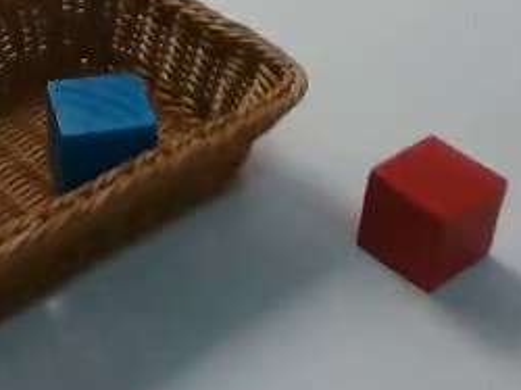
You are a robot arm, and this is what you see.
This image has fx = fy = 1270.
To grasp the red cube at column 432, row 199, the gripper must open about 73 mm.
The distance from the camera to the blue cube at column 98, row 115 is 638 mm.
